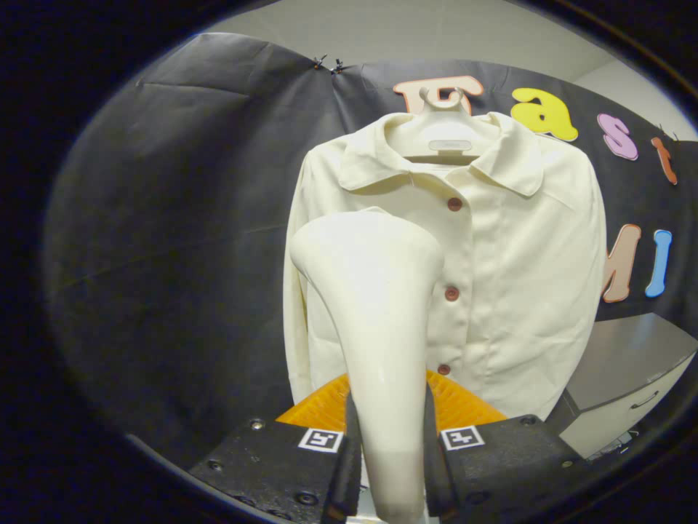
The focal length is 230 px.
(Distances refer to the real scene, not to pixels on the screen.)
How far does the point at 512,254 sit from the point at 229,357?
540mm

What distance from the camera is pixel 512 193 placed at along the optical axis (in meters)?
0.193

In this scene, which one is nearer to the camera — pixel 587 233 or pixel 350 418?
pixel 350 418

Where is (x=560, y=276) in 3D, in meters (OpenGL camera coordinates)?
(0.228, -0.018, -0.177)

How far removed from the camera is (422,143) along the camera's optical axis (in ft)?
0.780

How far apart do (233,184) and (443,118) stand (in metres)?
0.430

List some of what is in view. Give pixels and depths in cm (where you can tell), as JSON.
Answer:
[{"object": "white garment steamer", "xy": [379, 306]}, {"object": "white hanger", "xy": [444, 138]}, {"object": "grey-topped white cabinet", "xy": [626, 378]}, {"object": "cream shirt", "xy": [513, 269], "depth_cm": 19.8}]

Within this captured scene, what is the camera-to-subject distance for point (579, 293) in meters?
0.167

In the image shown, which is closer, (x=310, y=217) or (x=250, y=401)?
(x=310, y=217)

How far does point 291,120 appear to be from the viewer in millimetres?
537

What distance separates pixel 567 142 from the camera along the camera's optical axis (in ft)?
1.238

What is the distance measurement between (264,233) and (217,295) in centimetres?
18.2

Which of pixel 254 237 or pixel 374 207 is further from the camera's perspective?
pixel 254 237

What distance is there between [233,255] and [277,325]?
0.195 metres

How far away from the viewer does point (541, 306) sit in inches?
7.34

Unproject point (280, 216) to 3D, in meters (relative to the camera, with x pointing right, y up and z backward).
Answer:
(-0.163, 0.119, -0.520)

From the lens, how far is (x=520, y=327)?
195mm

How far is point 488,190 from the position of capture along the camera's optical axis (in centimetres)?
20.2
